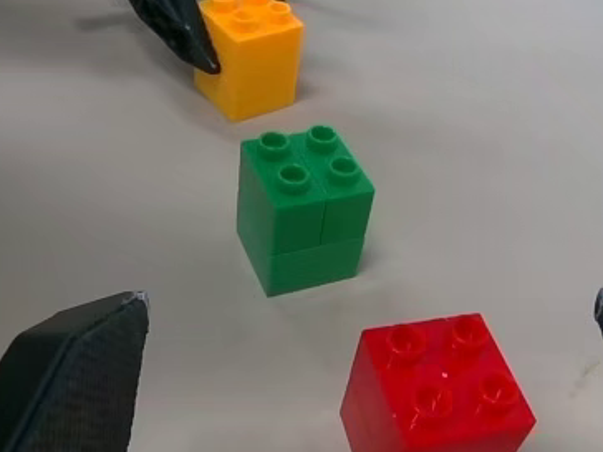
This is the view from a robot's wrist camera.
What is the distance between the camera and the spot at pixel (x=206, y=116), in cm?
About 25.5cm

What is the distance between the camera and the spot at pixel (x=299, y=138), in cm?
About 19.5cm

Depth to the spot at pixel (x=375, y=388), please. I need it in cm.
About 14.1cm

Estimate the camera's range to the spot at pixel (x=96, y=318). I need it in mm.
About 83mm

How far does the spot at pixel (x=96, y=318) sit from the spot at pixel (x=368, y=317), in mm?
About 122mm

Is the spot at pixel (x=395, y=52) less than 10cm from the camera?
No

